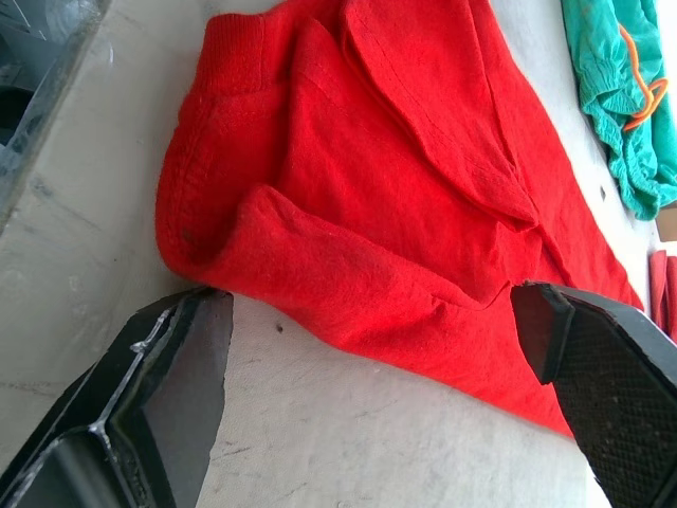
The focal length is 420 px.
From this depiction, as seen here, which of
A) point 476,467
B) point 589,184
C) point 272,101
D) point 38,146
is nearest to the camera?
point 38,146

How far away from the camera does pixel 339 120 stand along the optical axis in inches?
4.75

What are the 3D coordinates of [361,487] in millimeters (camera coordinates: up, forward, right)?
(-70, 124, 7)

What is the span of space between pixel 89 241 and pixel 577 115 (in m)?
0.395

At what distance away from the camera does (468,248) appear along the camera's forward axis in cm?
16.0

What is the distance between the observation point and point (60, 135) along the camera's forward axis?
80 millimetres

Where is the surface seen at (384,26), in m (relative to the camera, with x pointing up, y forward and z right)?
(0.078, 0.142, 0.016)

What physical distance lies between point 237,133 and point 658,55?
0.462m

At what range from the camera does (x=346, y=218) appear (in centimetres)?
11.6

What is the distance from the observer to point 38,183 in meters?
0.077

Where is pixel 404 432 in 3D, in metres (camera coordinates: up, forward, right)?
(-0.061, 0.141, 0.023)

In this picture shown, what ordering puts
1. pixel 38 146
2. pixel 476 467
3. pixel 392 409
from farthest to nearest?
pixel 476 467 → pixel 392 409 → pixel 38 146

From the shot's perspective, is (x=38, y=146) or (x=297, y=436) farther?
(x=297, y=436)

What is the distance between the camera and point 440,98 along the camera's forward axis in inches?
6.54

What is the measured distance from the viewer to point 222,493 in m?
0.093

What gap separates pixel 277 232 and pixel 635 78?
0.420 meters

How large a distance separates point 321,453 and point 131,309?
6.5 cm

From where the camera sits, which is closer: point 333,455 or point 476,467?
point 333,455

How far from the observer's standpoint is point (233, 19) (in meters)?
0.104

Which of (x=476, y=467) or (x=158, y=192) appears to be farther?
(x=476, y=467)

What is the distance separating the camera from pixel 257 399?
0.102 metres

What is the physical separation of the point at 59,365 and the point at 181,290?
2.5 cm
